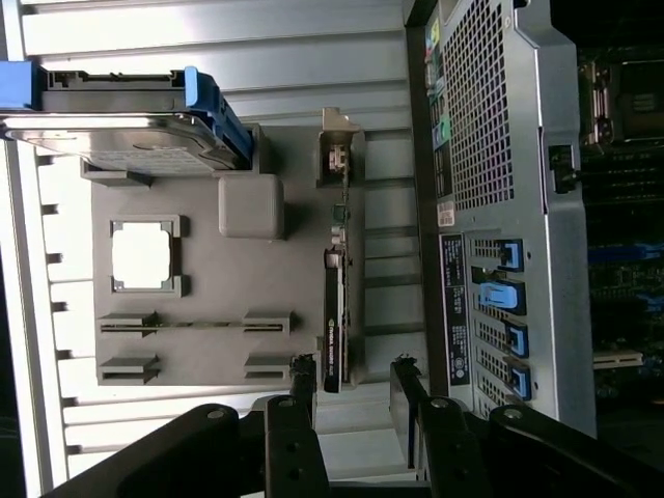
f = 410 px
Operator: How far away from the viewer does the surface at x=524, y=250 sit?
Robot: 18.6 cm
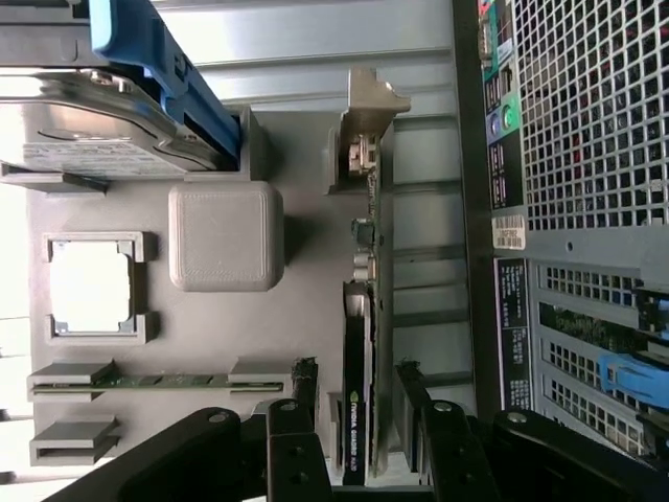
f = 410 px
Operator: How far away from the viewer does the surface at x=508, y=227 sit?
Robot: 21.5 cm
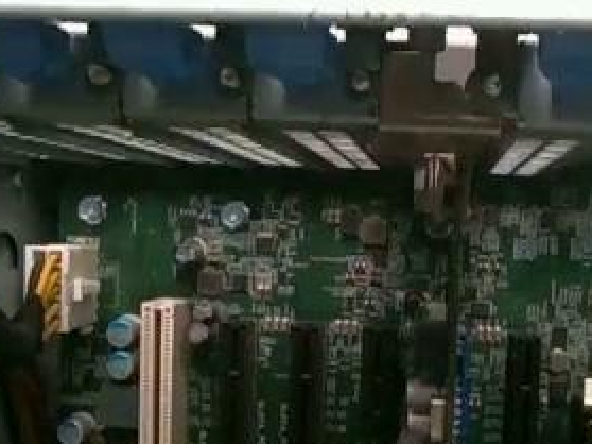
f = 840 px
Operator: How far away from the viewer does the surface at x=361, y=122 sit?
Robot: 13.4 cm
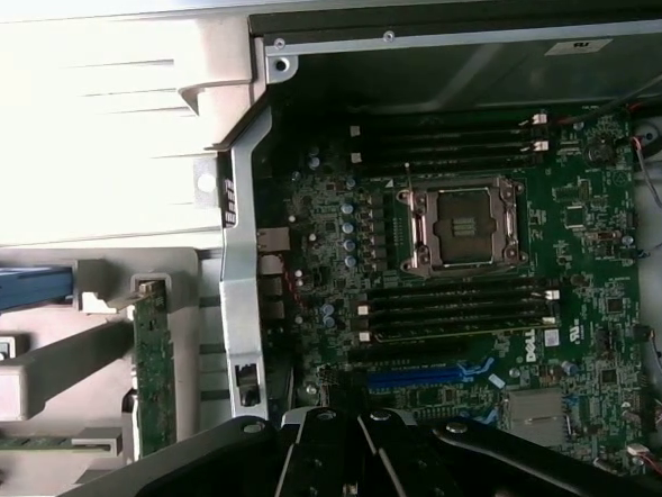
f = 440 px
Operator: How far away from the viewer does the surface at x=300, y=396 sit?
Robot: 35.2 cm
